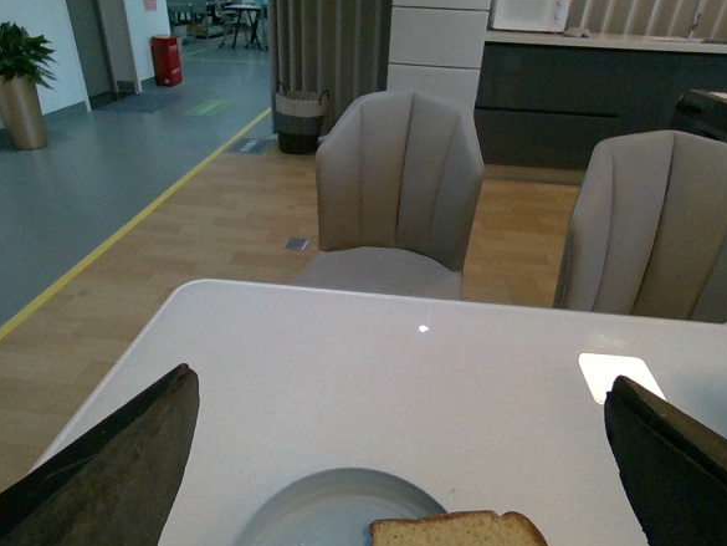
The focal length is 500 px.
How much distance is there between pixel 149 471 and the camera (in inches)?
3.12

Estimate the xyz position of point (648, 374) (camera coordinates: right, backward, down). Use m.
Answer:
(0.370, -0.645, 0.133)

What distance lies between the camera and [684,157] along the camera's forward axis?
41.49 inches

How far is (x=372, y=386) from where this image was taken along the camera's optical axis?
0.609 m

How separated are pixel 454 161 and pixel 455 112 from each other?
0.380 feet

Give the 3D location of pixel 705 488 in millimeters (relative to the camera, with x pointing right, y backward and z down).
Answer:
(52, -75, 33)

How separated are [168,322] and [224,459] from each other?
0.930 feet

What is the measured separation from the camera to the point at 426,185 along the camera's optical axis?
1.282m

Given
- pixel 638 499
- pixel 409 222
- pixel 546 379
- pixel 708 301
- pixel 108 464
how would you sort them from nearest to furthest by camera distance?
pixel 108 464, pixel 638 499, pixel 546 379, pixel 708 301, pixel 409 222

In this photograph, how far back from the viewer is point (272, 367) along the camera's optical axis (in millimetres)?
635

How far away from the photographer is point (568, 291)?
109.6cm

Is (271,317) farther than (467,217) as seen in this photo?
No

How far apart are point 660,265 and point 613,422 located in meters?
1.202

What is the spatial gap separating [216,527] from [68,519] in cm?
42.9

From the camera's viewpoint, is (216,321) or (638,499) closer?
(638,499)

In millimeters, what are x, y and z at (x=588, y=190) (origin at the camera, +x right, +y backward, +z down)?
(474, -1051, -173)

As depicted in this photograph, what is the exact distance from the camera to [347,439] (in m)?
0.528

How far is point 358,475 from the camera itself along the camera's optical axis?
45.6 centimetres

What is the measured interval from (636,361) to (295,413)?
1.516ft

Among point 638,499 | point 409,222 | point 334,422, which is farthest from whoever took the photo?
point 409,222

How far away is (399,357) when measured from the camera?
661 millimetres

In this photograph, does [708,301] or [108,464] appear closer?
[108,464]

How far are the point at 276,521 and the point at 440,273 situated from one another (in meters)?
0.971
